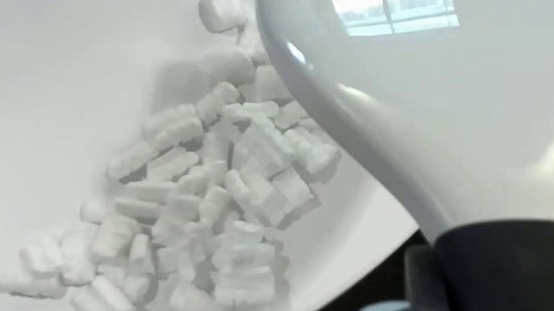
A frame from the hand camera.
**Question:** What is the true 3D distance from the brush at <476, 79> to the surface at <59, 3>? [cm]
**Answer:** 35 cm or so.

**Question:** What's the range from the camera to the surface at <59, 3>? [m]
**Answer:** About 0.45 m from the camera.

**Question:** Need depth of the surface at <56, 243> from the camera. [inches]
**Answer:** Roughly 15 in from the viewpoint.

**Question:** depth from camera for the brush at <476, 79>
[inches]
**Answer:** It's about 6 in away.

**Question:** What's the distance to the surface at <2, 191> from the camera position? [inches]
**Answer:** I'd estimate 16 in.

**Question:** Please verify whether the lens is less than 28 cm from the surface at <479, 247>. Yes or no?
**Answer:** Yes.

